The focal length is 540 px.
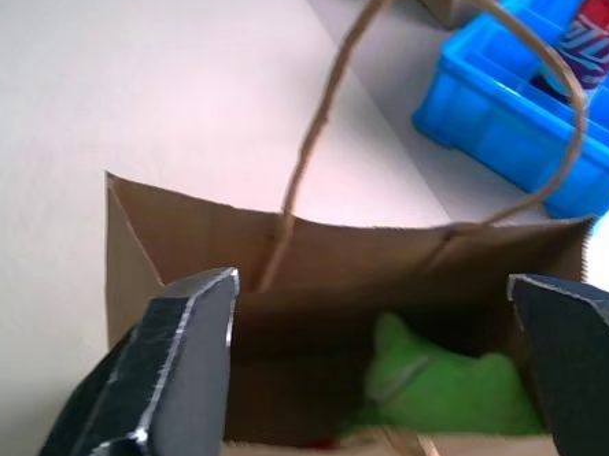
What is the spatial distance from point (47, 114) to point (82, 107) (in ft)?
0.082

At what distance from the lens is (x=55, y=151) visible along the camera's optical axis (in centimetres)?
37.5

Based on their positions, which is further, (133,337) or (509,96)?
(509,96)

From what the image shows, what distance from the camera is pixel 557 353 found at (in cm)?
8.5

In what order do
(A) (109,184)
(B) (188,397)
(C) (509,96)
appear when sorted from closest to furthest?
1. (B) (188,397)
2. (A) (109,184)
3. (C) (509,96)

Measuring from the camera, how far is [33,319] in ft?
0.972

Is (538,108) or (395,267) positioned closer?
(395,267)

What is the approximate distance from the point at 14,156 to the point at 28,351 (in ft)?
0.475

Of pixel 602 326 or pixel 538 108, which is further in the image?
pixel 538 108

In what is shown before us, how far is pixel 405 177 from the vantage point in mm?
442

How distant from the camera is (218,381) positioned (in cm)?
8.4

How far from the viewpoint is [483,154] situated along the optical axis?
0.469m

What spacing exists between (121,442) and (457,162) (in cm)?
44.9

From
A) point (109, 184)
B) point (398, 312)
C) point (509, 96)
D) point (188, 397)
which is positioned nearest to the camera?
point (188, 397)

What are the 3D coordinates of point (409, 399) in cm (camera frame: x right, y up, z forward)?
(4.7, -7.7, 24.1)

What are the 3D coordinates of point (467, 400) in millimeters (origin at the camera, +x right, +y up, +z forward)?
(73, -77, 239)

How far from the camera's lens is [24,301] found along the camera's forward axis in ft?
0.989

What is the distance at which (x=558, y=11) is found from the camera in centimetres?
60.9

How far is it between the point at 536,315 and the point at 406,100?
0.441 m

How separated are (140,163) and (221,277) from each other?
0.312 m

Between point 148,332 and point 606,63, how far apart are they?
556mm

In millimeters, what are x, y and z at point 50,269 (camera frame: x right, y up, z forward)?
(-145, -24, 318)

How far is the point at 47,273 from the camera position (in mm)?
315
